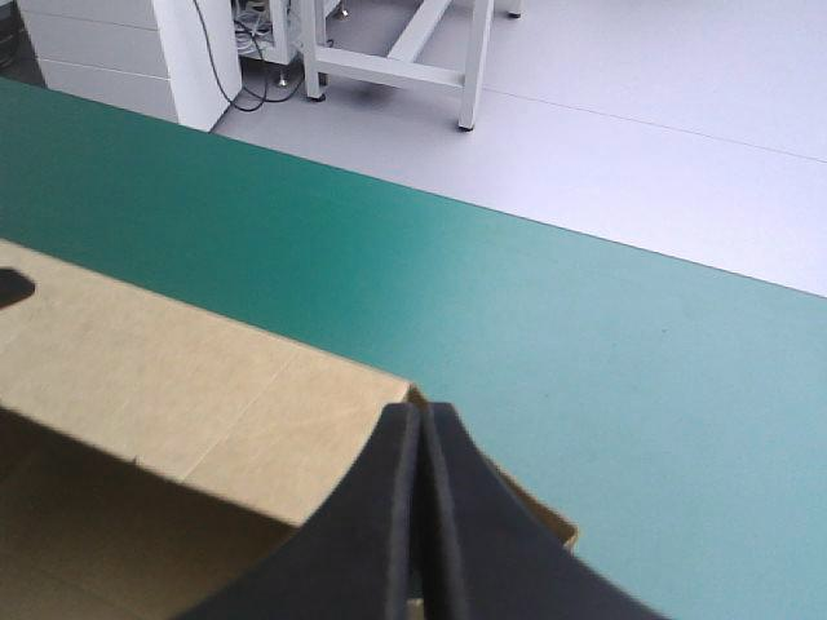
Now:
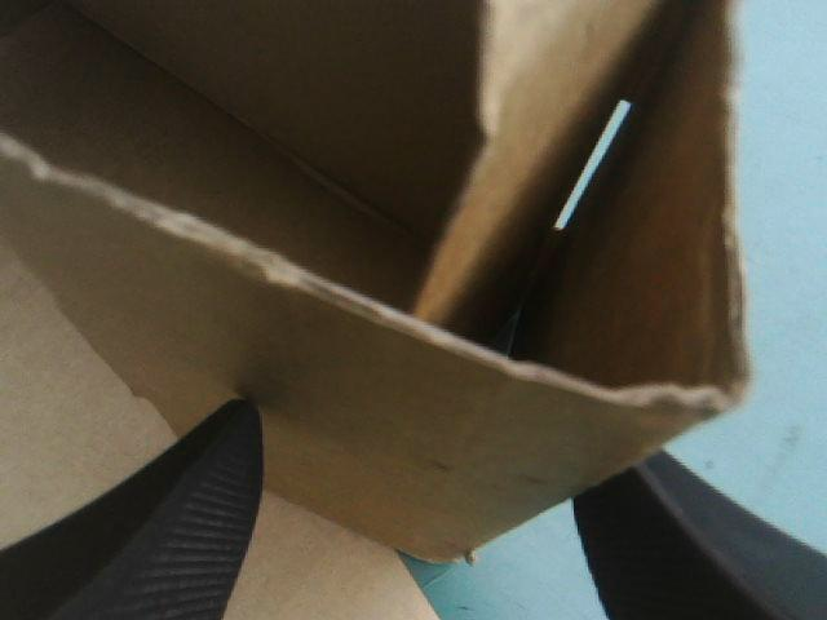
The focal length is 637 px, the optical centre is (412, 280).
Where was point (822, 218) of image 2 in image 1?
[558, 427]
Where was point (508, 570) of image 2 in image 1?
out of view
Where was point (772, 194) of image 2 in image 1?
[527, 420]
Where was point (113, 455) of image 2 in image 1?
out of view
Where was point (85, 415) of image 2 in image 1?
out of view
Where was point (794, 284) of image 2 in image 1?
[550, 473]
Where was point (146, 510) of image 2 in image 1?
on the gripper
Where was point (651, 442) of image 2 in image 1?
on the gripper
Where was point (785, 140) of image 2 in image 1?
[528, 384]
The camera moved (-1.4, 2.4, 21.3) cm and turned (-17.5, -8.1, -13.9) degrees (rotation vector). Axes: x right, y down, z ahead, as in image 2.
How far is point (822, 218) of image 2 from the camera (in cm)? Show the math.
In image 1: (558, 427)
Lens distortion: small
Corrected for the turn = (558, 427) rotated by (17.5, 8.1, 13.9) degrees = (633, 275)
Parallax in x = 633 - 822 = -189 px
Pixels from centre = 633 - 412 = 221 px
Depth = (focal length · move right - pixels from centre · move ahead) / parallax = (637 · (-1.4) - 221 · 21.3) / (-189) = (-891.8 - 4707.3) / (-189) = -5599.1 / (-189) = 29.6 cm
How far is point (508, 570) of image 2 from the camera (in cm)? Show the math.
In image 1: out of view, so can't triangulate
Depth ≈ 22.6 cm
